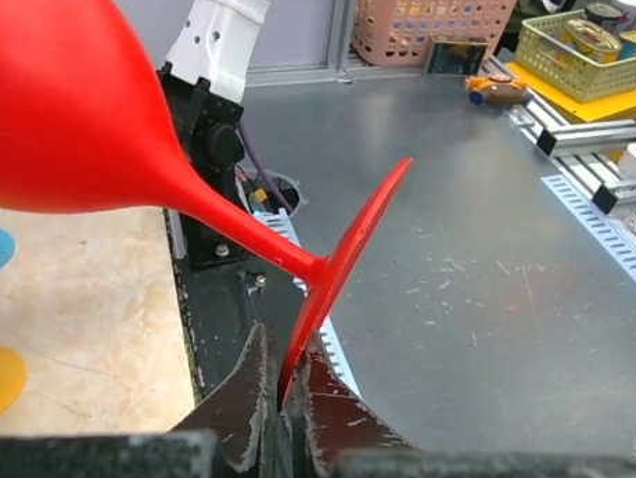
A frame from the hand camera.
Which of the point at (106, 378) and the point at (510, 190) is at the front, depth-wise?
The point at (106, 378)
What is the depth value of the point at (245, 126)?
72.8 cm
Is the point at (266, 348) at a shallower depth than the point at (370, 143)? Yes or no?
Yes
